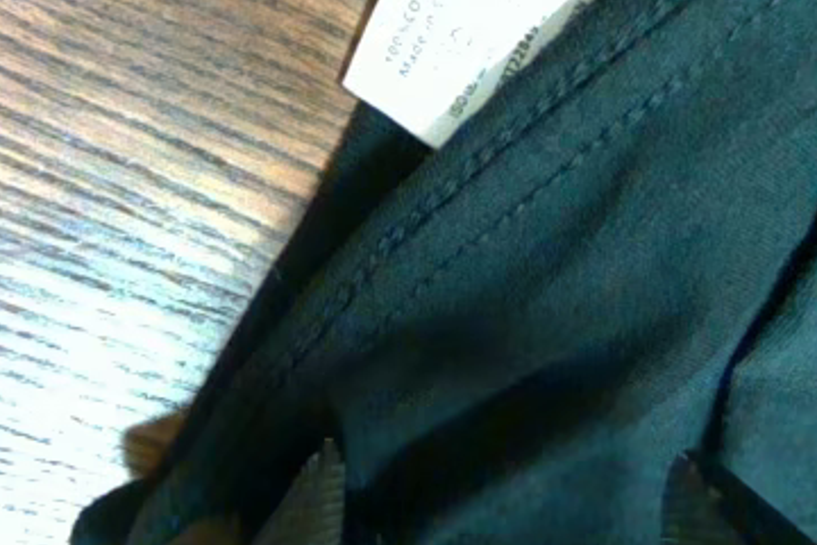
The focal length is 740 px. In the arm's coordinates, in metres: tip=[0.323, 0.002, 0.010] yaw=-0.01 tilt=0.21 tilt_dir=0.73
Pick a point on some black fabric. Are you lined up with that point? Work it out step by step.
Black fabric: pixel (811, 237)
Going straight down, the gripper lands at: (484, 405)
Error right in the image: about 0.050 m
Error up in the image: about 0.024 m
Image right, in the arm's axes = (cos(yaw), sin(yaw)) = (cos(-0.01), sin(-0.01)) = (1.000, -0.010)
Image up, in the arm's axes = (-sin(yaw), cos(yaw)) = (0.010, 1.000)
Move = error right * image right + error up * image up = 0.050 * (1.000, -0.010) + 0.024 * (0.010, 1.000) = (0.050, 0.024) m
Target = tip + move = (0.323, 0.002) + (0.050, 0.024) = (0.373, 0.026) m
Distance to move = sqrt(0.050^2 + 0.024^2) = 0.055 m
Lined up (within 0.02 m)? 0.055 >= 0.02, so no
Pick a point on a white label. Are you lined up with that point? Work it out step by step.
White label: pixel (477, 3)
Going straight down, the gripper lands at: (484, 405)
Error right in the image: about -0.002 m
Error up in the image: about 0.058 m
Image right, in the arm's axes = (cos(yaw), sin(yaw)) = (cos(-0.01), sin(-0.01)) = (1.000, -0.010)
Image up, in the arm's axes = (-sin(yaw), cos(yaw)) = (0.010, 1.000)
Move = error right * image right + error up * image up = -0.002 * (1.000, -0.010) + 0.058 * (0.010, 1.000) = (-0.001, 0.058) m
Target = tip + move = (0.323, 0.002) + (-0.001, 0.058) = (0.322, 0.060) m
Distance to move = sqrt((-0.001)^2 + 0.058^2) = 0.058 m
Lined up (within 0.02 m)? 0.058 >= 0.02, so no
